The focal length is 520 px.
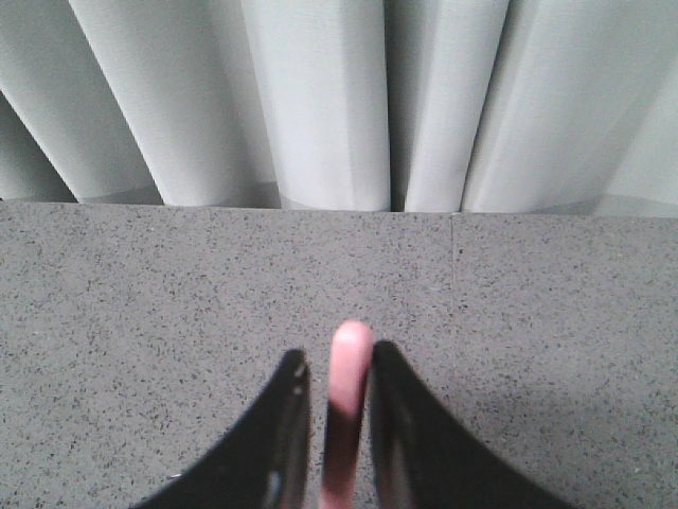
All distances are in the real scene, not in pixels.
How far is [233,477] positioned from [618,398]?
292 mm

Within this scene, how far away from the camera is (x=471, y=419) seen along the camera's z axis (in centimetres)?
29.6

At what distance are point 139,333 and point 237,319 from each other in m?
0.066

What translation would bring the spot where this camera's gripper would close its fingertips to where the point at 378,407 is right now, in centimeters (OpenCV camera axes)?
(0.5, -0.2, -2.2)

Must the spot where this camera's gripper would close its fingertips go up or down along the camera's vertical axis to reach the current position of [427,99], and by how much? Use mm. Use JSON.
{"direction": "up", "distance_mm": 120}

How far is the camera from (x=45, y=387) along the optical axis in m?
0.331

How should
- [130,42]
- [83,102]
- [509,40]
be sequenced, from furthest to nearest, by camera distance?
1. [83,102]
2. [130,42]
3. [509,40]

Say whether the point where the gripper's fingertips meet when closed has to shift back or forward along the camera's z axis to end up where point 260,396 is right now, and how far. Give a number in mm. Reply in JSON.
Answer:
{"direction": "back", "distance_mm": 26}

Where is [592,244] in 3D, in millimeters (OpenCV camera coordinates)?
(177, 1, 362)

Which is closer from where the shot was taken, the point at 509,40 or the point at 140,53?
the point at 509,40

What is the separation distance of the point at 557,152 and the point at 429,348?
15.6 centimetres

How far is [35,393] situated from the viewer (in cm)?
32.9

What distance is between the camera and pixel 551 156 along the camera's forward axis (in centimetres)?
34.9

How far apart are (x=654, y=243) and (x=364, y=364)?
330 mm

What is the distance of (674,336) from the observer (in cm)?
31.6

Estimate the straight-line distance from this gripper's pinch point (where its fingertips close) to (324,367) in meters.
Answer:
0.211

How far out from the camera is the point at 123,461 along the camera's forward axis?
11.72 inches

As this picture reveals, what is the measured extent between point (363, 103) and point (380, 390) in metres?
0.259

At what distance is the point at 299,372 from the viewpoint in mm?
98

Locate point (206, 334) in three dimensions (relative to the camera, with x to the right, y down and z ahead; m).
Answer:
(-0.085, 0.061, 0.344)

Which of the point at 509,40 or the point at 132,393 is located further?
the point at 132,393

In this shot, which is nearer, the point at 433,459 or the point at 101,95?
the point at 433,459

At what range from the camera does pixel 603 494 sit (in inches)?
10.50

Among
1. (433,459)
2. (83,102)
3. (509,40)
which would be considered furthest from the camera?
(83,102)

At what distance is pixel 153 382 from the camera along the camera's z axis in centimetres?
32.7

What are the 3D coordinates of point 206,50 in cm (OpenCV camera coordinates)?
(-8.5, -12.6, 34.6)

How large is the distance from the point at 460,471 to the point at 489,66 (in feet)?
0.900
